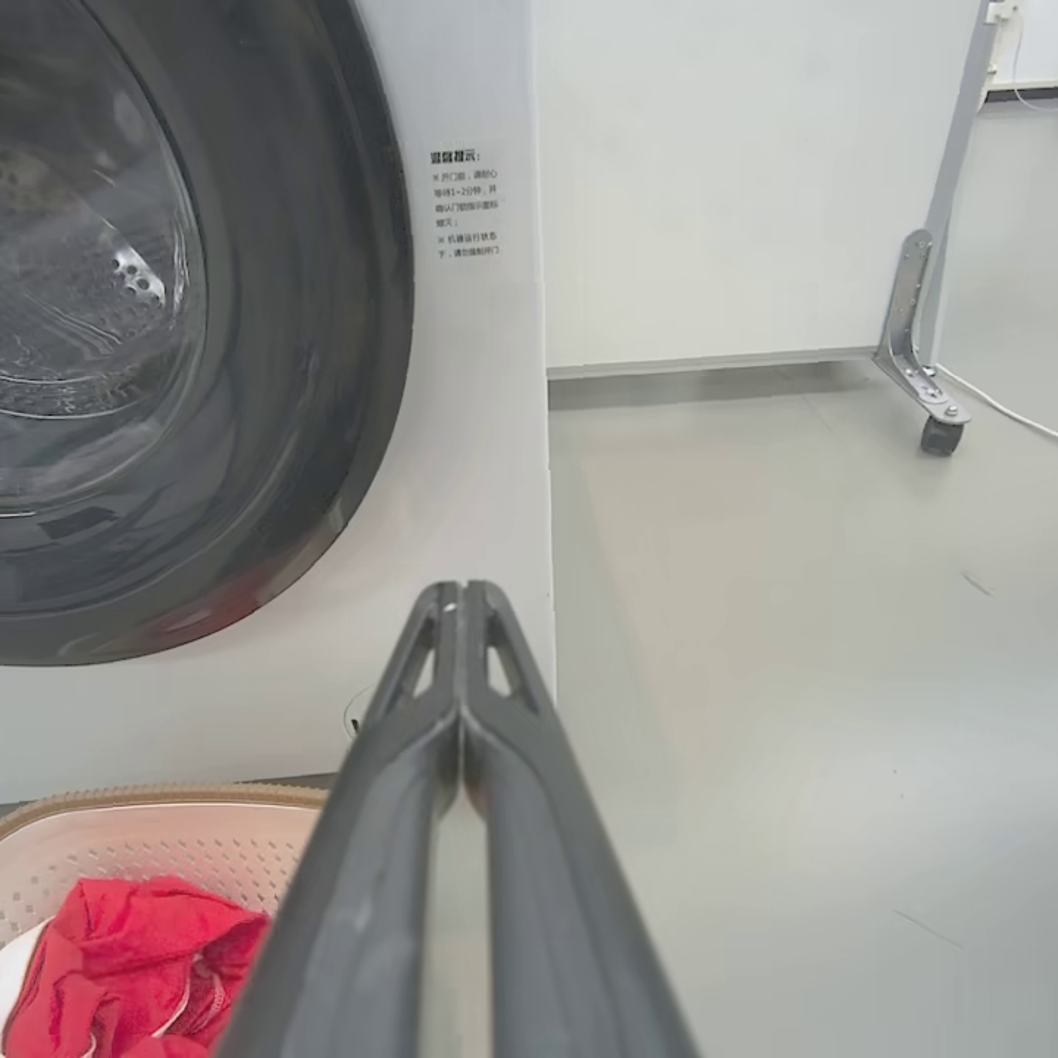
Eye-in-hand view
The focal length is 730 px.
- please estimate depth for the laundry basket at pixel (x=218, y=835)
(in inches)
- 18.2 inches.
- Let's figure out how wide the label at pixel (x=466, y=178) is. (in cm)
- 3.3 centimeters.
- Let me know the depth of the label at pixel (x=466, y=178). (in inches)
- 12.7 inches.
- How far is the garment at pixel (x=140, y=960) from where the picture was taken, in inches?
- 17.0 inches.
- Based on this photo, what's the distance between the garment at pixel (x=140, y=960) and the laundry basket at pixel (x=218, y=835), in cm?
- 8.2 centimeters.
